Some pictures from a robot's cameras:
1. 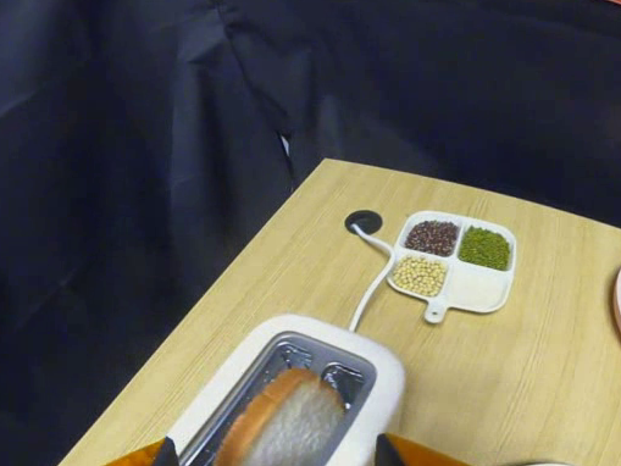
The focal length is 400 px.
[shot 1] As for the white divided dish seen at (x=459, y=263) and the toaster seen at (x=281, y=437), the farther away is the white divided dish.
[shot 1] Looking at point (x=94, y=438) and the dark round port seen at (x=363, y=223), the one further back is the dark round port seen at (x=363, y=223).
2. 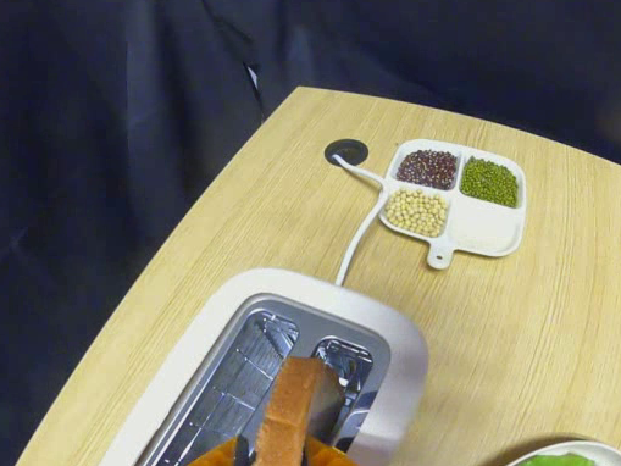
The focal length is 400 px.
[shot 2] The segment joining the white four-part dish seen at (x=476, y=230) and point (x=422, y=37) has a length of 17.8 inches.
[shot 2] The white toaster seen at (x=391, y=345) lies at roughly 7.0 inches from the camera.
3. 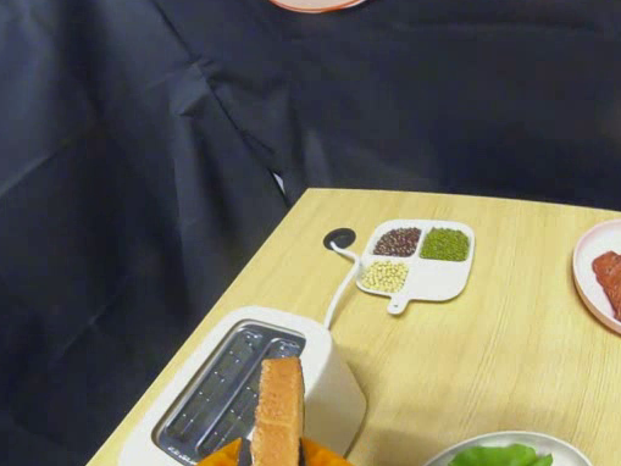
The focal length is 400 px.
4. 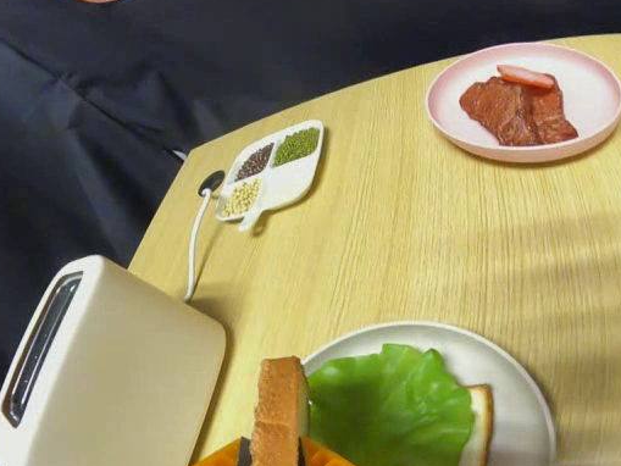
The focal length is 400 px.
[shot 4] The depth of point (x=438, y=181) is 14.0 inches.
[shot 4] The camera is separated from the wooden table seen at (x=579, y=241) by 9.3 inches.
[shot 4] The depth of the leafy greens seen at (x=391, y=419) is 7.9 inches.
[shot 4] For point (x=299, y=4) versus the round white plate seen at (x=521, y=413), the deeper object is point (x=299, y=4).
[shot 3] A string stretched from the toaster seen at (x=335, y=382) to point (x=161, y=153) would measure 32.1 inches.
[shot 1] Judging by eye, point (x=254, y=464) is 6.4 inches from the camera.
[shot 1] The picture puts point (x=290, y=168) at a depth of 41.5 inches.
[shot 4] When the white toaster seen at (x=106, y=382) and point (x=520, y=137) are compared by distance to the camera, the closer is the white toaster seen at (x=106, y=382).
